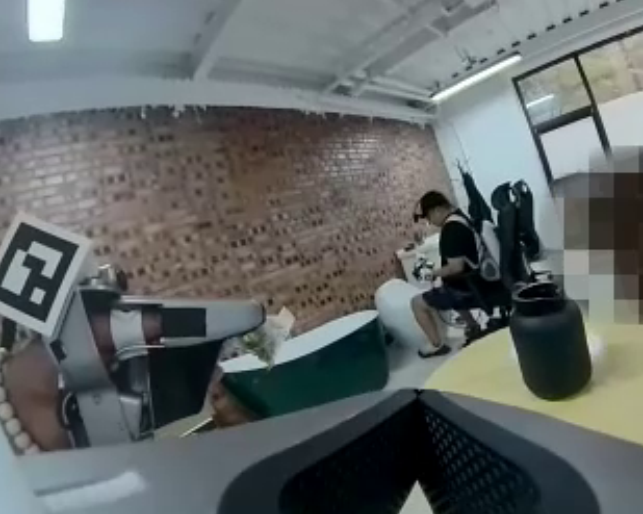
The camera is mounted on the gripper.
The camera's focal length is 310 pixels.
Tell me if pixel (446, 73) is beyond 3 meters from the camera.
Yep
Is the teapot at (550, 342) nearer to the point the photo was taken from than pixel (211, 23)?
Yep
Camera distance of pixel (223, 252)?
Somewhere near 2.39 meters.
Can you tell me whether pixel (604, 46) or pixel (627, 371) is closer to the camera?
Pixel (627, 371).
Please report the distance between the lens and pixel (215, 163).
That's 2.46 meters.
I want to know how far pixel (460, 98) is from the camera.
About 4.18 meters from the camera.
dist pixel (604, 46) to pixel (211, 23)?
Approximately 4.57 meters.
